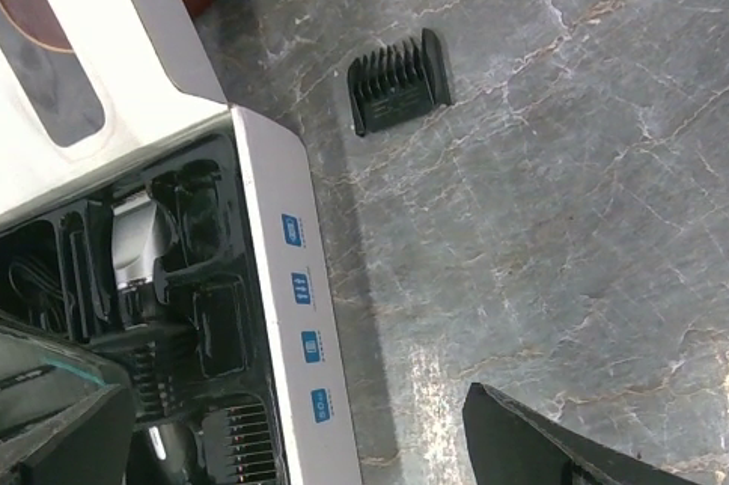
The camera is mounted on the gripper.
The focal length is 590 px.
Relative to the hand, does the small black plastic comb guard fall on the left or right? right
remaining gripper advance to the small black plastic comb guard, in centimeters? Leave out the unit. 19.4
